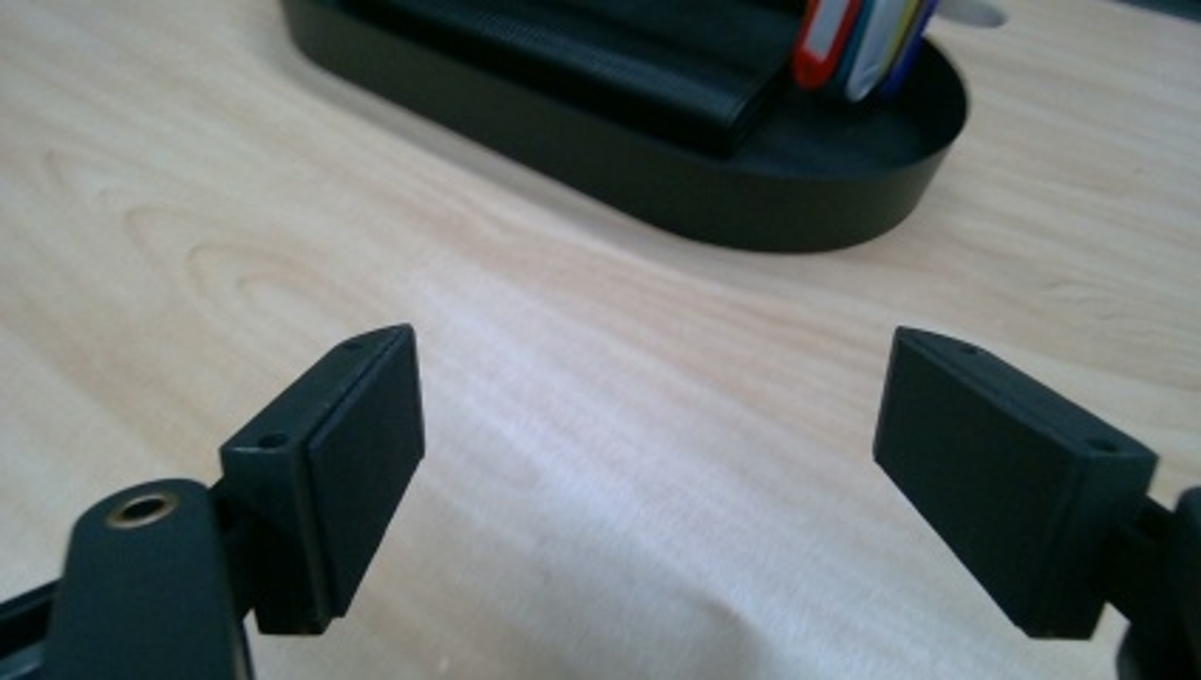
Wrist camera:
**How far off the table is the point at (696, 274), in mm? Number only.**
0

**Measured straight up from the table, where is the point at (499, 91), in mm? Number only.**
25

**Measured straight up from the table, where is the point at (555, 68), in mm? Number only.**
16

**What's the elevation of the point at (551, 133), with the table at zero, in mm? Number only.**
18

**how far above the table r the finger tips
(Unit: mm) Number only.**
40

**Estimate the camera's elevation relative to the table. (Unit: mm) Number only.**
129

